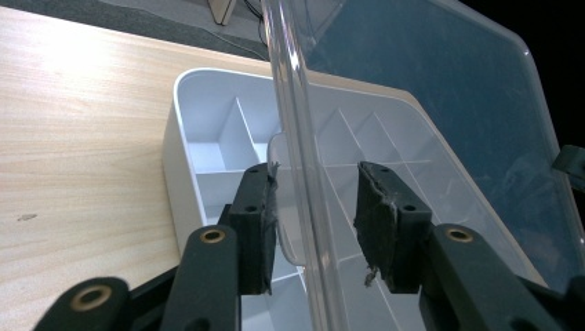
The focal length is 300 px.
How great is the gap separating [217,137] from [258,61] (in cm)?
16.2

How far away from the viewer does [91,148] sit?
227 mm

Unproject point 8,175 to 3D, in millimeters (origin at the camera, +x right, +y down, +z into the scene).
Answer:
(-182, 6, 191)

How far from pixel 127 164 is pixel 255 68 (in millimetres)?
215

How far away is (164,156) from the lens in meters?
0.238

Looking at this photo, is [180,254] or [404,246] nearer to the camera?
[404,246]

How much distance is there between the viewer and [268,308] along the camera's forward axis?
22.3cm

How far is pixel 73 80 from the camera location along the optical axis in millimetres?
249

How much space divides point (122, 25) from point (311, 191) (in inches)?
57.08

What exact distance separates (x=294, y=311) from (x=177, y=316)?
0.563 feet

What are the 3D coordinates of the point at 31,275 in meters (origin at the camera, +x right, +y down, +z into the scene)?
(-0.150, 0.063, 0.170)

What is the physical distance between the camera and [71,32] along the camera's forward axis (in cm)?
27.4

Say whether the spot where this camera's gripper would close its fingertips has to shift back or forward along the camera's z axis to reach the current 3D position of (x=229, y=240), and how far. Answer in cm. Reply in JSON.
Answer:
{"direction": "back", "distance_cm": 4.6}

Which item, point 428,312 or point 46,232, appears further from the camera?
point 46,232

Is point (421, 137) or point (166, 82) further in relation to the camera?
point (166, 82)

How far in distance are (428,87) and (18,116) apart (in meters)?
0.293

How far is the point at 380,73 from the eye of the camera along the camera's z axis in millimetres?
188

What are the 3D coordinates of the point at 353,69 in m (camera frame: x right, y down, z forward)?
(0.036, -0.056, 0.174)

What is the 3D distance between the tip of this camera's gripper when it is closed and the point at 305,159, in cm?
2.0

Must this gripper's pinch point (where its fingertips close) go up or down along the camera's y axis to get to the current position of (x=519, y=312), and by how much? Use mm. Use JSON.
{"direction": "down", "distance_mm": 16}

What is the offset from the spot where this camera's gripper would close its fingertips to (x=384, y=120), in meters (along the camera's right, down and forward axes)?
(0.048, -0.036, 0.074)

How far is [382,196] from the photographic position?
0.267 ft

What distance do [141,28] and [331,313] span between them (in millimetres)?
1492

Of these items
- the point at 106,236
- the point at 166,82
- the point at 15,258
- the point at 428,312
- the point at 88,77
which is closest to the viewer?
the point at 428,312

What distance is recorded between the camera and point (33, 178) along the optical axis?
19.7 centimetres

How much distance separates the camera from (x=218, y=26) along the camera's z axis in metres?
1.569

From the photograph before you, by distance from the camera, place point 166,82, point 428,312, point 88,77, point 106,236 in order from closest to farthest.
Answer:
1. point 428,312
2. point 106,236
3. point 88,77
4. point 166,82
